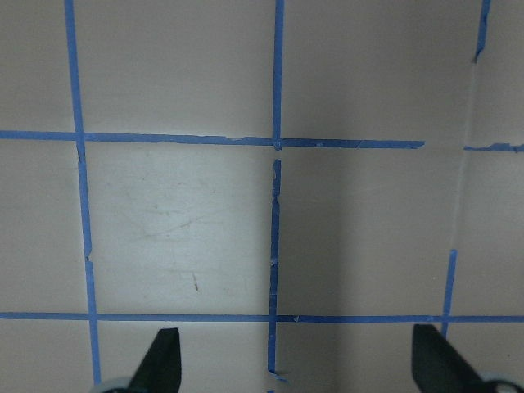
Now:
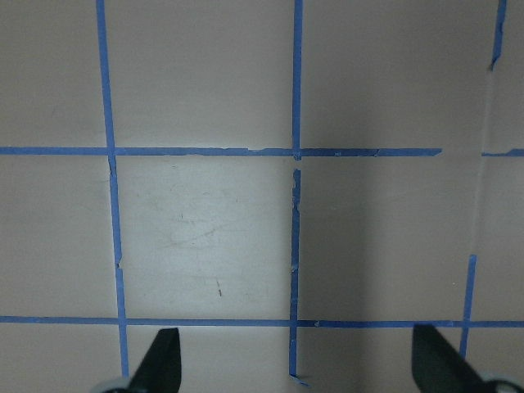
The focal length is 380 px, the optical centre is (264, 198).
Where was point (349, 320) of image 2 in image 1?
[328, 315]
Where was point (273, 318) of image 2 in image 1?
[251, 313]
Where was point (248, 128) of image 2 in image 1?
[226, 116]
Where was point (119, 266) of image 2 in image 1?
[89, 259]
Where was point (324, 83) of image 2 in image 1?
[306, 71]
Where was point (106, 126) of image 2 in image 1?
[75, 110]
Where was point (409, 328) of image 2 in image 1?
[390, 324]
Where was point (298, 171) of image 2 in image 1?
[278, 162]
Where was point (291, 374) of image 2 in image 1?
[269, 370]
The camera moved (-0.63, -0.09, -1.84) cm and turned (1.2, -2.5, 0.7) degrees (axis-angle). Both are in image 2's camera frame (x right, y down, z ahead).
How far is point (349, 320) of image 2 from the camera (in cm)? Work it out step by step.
In image 1: (328, 315)
Lens distortion: small
Without the rotation = (328, 315) rotated by (-1.2, 2.5, -0.7) degrees = (347, 324)
Shift in y = 324 − 320 = 4 px, too small to triangulate
Depth ≈ 53.1 cm
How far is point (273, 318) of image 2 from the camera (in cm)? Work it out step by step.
In image 1: (251, 313)
Lens distortion: small
Without the rotation = (251, 313) rotated by (-1.2, 2.5, -0.7) degrees = (269, 322)
Shift in x = 269 − 273 = -4 px, too small to triangulate
Depth ≈ 53.1 cm
